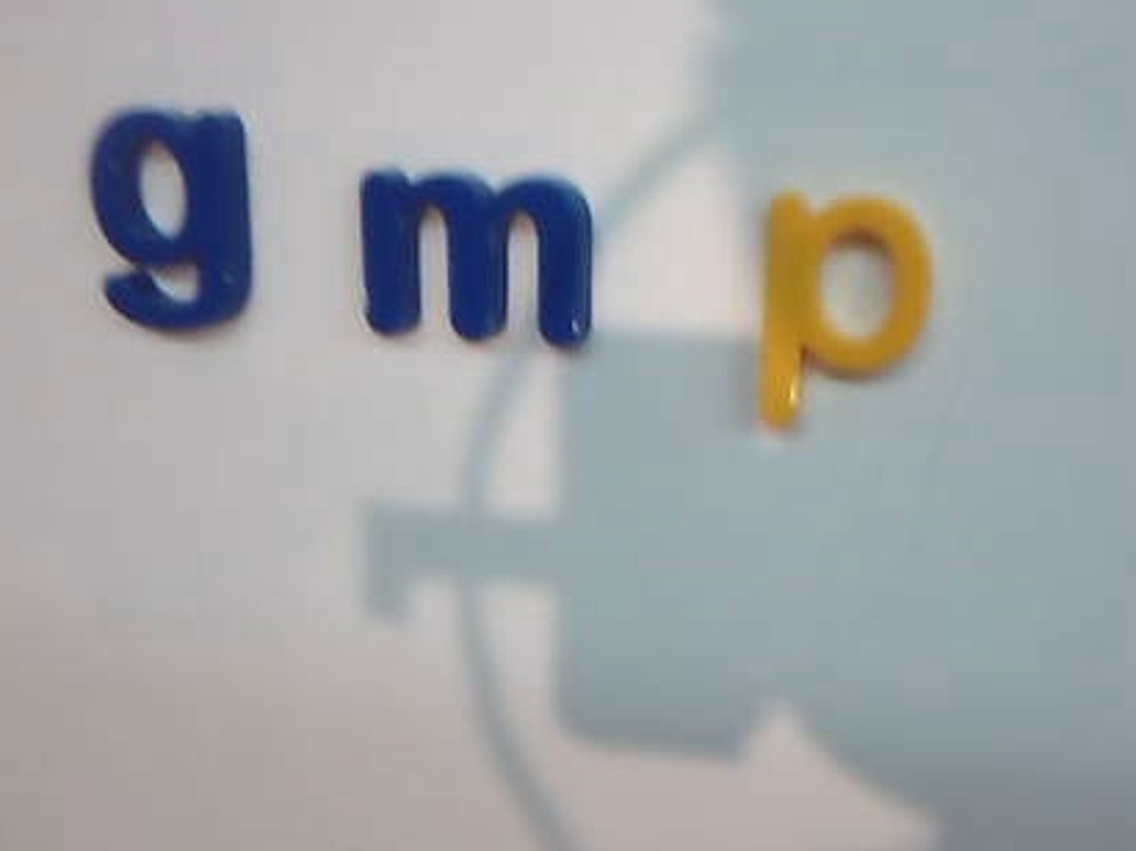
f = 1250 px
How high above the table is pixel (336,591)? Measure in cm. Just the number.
0
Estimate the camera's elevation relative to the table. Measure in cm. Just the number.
18
